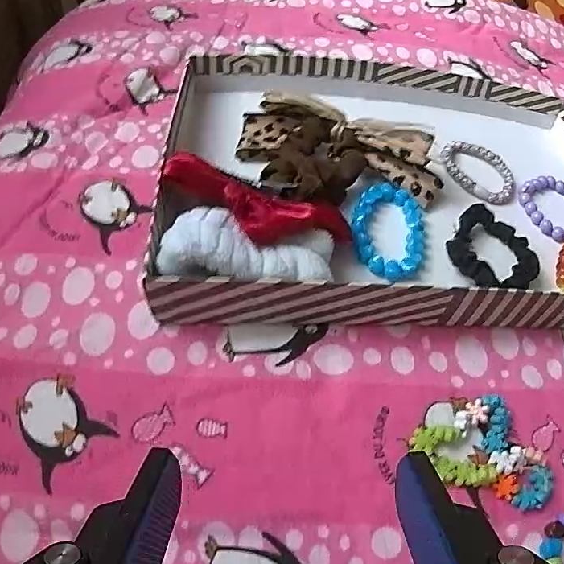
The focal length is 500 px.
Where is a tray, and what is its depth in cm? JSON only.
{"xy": [535, 133], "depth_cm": 37.4}
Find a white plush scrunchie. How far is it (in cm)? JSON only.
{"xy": [204, 238], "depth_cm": 21.6}
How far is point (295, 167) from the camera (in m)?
0.276
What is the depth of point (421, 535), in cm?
9.6
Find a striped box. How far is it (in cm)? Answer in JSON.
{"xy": [178, 300], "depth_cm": 22.6}
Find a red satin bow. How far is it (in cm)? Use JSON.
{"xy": [267, 220], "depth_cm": 23.2}
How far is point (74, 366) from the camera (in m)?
0.228
